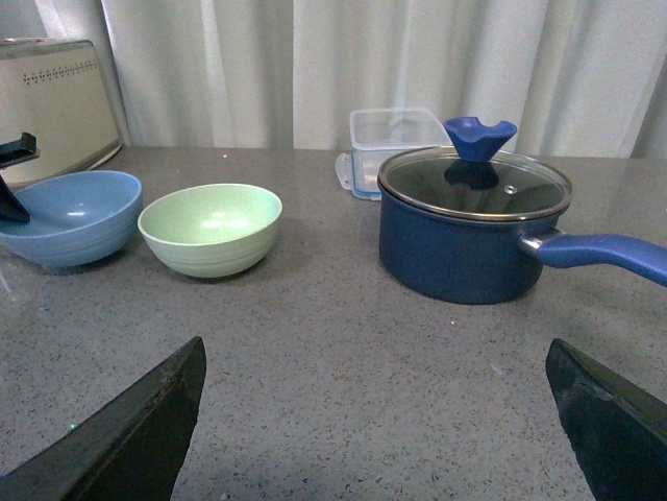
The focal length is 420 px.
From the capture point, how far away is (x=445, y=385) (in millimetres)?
279

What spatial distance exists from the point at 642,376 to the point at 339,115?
581mm

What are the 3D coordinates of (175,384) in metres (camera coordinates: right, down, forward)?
(-0.032, 0.026, 0.082)

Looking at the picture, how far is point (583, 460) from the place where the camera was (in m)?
0.087

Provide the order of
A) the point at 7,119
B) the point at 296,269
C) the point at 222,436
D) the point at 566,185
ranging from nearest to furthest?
the point at 222,436, the point at 566,185, the point at 296,269, the point at 7,119

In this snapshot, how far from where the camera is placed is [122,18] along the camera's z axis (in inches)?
24.98

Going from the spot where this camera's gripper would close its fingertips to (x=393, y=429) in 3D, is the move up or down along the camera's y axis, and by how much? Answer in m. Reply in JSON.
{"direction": "down", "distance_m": 0.083}

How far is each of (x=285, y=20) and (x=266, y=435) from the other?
24.75 inches

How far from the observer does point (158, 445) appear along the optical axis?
78mm

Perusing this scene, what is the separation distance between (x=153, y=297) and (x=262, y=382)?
148 mm

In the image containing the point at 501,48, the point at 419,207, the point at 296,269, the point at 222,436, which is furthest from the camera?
the point at 501,48

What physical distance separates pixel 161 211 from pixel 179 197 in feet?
0.090

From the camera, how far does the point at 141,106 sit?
2.357 feet

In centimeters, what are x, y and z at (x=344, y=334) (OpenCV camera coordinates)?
(0.8, 6.2, 32.5)

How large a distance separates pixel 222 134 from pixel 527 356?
63.3 centimetres

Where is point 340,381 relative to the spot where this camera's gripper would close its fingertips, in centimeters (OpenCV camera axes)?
(-0.4, 6.4, 18.3)

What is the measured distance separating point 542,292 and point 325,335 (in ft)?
0.654

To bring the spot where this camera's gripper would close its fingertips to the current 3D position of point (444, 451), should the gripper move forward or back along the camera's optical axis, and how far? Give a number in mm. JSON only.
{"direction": "forward", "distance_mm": 138}

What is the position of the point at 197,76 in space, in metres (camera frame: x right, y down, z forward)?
(-0.233, -0.305, 0.705)

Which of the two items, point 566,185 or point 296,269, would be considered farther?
point 296,269

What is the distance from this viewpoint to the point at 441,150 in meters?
0.429

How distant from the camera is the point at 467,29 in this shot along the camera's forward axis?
64.3 cm

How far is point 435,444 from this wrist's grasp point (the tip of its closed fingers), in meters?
0.174

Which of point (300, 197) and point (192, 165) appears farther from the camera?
point (192, 165)

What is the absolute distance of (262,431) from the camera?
9.89 inches

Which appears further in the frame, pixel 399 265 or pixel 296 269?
pixel 296 269

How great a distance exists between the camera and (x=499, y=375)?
0.287 meters
